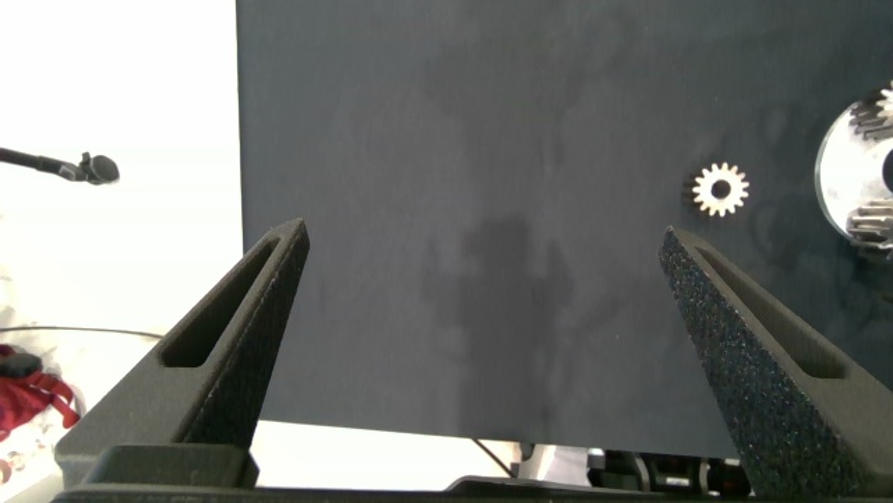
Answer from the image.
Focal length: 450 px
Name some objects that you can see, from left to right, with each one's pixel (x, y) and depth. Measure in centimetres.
1. small metal gear: [719, 190], 37.0 cm
2. round metal gear assembly: [854, 162], 36.4 cm
3. small metal gear: [869, 227], 36.3 cm

